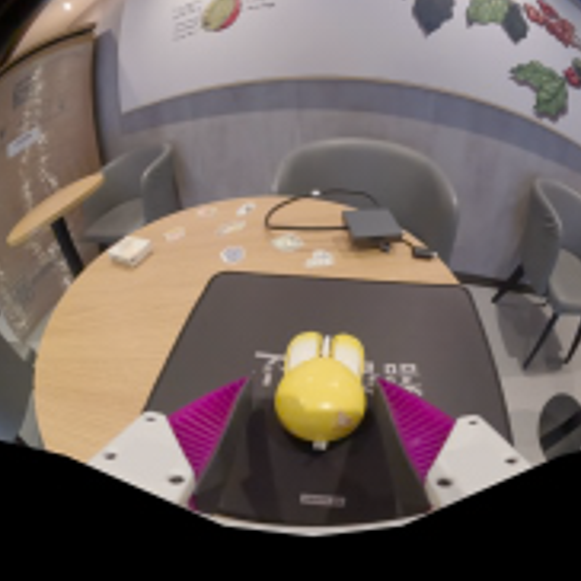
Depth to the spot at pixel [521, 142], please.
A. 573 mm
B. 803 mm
B
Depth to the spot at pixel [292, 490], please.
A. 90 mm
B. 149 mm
B
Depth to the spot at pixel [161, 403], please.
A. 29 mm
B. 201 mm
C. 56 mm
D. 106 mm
B
